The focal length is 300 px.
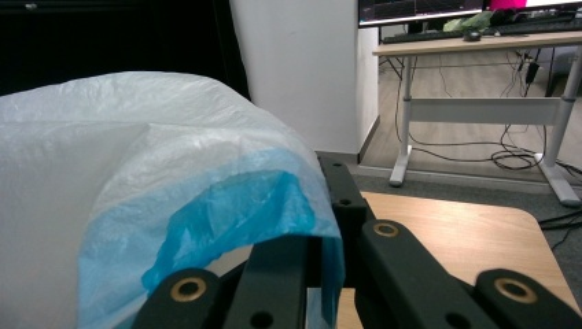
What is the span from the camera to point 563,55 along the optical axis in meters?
2.354

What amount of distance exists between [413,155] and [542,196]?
0.692 meters

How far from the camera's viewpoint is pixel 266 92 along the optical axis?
1.946m

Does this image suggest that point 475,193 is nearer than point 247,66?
Yes

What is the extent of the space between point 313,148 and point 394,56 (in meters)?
0.817

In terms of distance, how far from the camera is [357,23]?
5.313 feet

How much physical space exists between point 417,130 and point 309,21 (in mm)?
1187

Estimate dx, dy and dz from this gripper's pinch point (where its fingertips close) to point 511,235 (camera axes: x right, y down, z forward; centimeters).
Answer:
(28.9, 8.9, 28.7)

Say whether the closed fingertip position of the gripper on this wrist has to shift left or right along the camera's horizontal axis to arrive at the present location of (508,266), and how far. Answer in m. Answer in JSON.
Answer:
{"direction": "right", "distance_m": 0.253}

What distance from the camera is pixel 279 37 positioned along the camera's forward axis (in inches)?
68.74

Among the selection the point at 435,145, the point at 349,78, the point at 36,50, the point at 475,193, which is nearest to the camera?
the point at 36,50

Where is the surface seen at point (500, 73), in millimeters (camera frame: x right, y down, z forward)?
(2366, -1025, 3336)

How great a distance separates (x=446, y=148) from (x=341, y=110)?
2.504ft

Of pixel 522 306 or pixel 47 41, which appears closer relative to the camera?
pixel 522 306

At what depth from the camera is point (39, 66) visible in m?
1.052

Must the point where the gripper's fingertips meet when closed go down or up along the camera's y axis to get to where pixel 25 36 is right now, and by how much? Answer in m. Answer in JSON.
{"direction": "up", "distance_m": 0.441}

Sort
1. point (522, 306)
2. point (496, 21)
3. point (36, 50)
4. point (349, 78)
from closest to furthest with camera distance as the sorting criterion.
point (522, 306)
point (36, 50)
point (496, 21)
point (349, 78)

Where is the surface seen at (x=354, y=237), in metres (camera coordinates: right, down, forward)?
(0.017, 0.019, 0.078)

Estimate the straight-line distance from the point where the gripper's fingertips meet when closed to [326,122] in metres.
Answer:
1.828

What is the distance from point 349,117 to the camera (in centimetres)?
184.4

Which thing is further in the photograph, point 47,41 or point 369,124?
point 369,124

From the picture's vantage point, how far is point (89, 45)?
1201mm

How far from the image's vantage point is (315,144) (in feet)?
6.587

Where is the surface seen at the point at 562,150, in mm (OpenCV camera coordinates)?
(1607, -83, 1753)

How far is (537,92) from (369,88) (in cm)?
172.6

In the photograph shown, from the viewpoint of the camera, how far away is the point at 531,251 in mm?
370

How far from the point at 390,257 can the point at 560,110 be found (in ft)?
6.369
